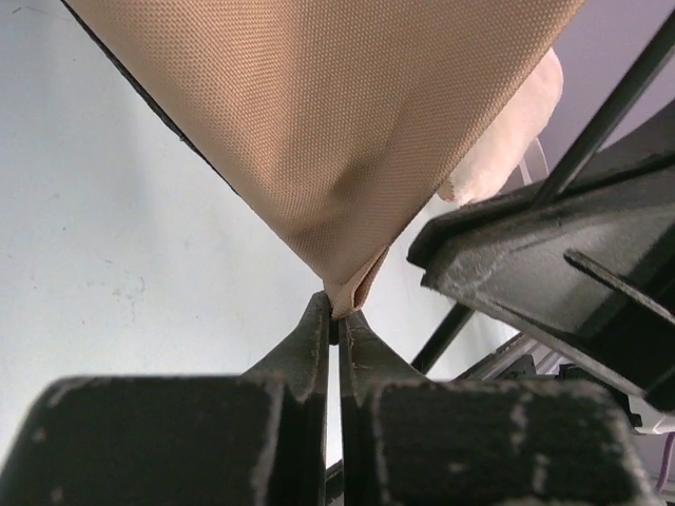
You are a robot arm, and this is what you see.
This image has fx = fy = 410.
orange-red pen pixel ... orange-red pen not visible
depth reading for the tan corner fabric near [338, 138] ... 11.6 centimeters
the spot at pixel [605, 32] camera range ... 70.3 centimeters
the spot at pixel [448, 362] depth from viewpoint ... 46.3 centimeters
